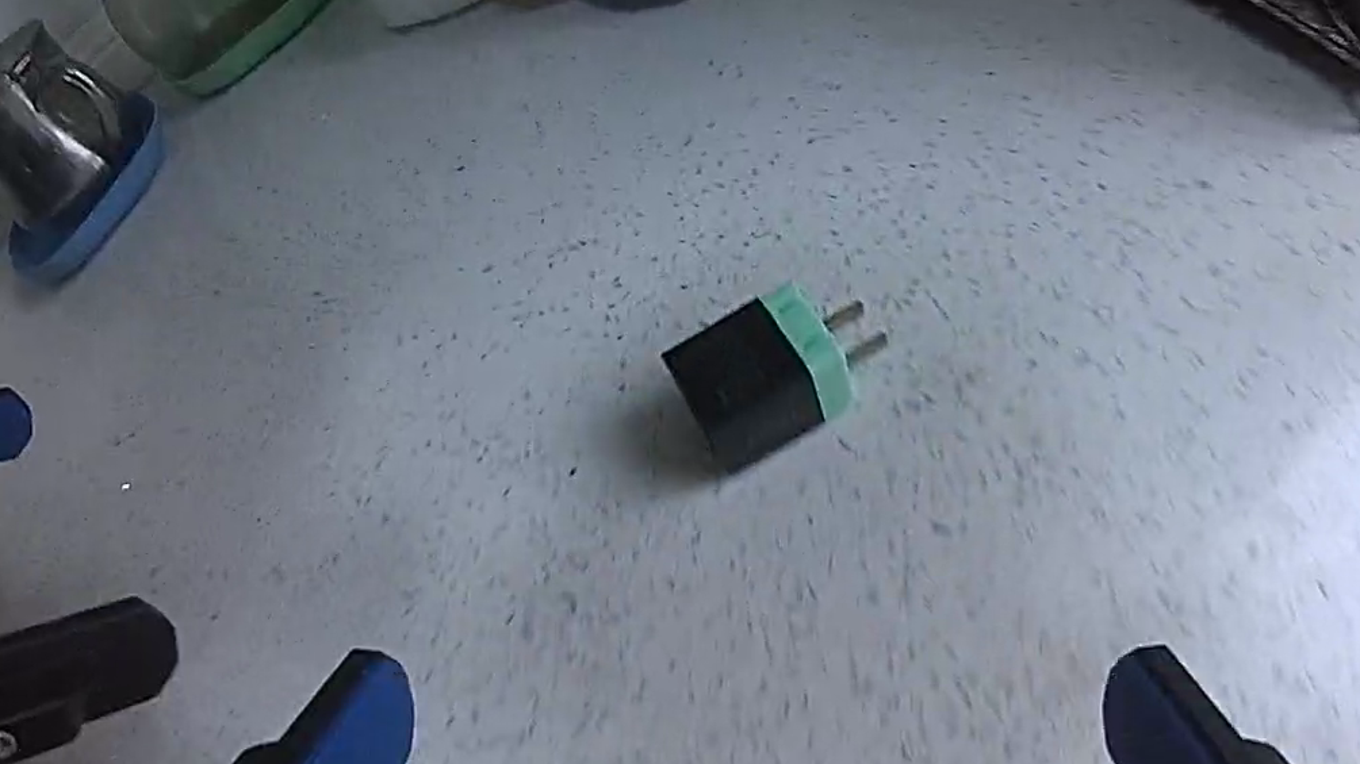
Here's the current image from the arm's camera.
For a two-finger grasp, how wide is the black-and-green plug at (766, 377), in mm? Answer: Roughly 39 millimeters.
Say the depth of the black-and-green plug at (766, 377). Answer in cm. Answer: Estimated at 18.6 centimeters.
